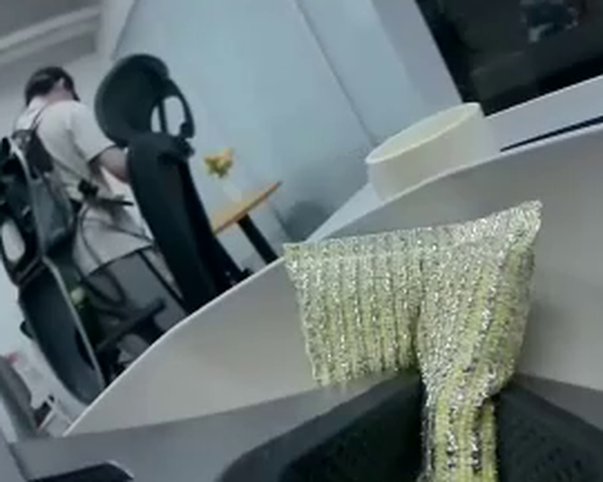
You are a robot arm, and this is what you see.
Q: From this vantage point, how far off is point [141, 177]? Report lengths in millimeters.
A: The depth is 513 millimeters.
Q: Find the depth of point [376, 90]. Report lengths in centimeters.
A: I'd estimate 138.1 centimeters.
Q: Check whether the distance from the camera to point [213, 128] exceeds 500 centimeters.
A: No
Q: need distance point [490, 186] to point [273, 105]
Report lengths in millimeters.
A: Roughly 1932 millimeters.
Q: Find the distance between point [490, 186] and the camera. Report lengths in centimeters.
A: About 9.9 centimeters.
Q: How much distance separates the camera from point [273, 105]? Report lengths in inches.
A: Around 73.8 inches.
